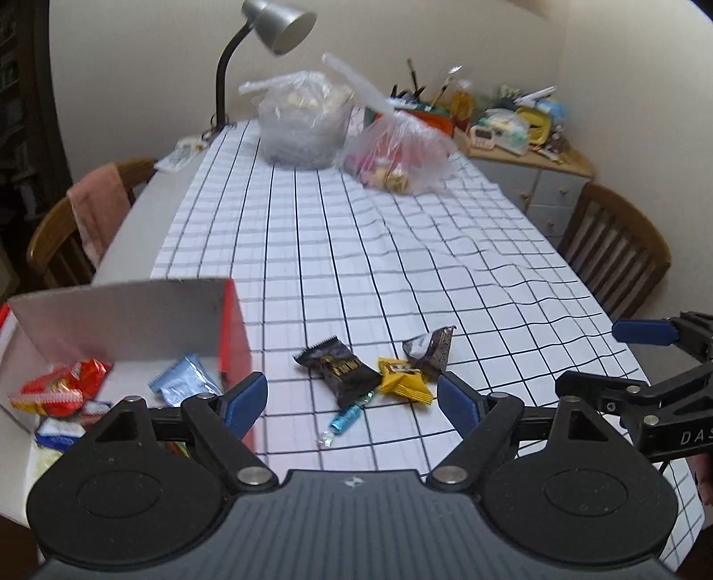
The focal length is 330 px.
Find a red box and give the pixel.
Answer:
(234, 330)

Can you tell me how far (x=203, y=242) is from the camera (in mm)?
464

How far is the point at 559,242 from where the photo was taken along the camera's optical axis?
3.568ft

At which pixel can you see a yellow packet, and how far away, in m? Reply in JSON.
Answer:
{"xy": [403, 379], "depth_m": 0.299}

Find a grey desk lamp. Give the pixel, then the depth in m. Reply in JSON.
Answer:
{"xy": [276, 26], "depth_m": 0.519}

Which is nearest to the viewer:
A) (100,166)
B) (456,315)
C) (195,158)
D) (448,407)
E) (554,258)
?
(448,407)

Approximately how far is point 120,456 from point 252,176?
2.175 feet

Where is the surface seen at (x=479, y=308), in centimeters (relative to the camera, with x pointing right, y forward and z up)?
(16.6, 41.2, -1.5)

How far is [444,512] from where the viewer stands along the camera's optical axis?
48 millimetres

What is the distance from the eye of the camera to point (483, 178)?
725 millimetres

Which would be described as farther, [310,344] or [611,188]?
[611,188]

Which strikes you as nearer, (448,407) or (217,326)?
(448,407)

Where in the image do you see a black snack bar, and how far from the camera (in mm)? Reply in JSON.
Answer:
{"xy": [338, 370], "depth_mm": 292}

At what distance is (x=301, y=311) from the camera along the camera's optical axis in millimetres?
385

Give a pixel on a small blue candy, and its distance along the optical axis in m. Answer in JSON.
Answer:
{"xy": [345, 420], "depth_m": 0.282}

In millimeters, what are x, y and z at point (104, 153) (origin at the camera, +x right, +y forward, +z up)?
(-830, 808, 480)

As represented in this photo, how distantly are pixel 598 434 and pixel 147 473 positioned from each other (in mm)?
106

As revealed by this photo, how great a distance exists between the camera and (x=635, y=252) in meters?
0.77

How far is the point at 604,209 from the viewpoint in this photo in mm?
864

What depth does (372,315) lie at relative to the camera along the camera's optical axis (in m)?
0.39

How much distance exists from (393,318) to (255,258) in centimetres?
20.6

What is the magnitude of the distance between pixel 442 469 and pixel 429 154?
0.60 m

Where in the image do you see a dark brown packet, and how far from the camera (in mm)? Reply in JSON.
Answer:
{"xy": [430, 350], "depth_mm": 303}
